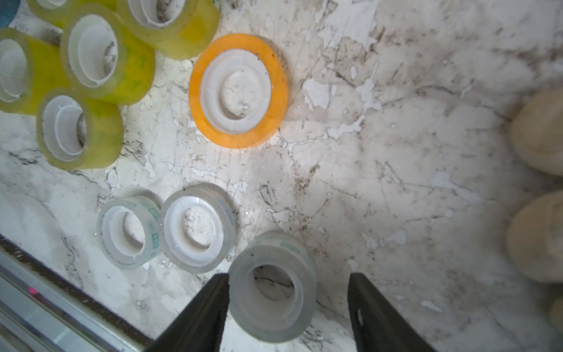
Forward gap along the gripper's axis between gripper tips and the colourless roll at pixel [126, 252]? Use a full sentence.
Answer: To be level with the colourless roll at pixel [126, 252], the gripper must still advance 1.2 inches.
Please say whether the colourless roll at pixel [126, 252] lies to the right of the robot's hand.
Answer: No
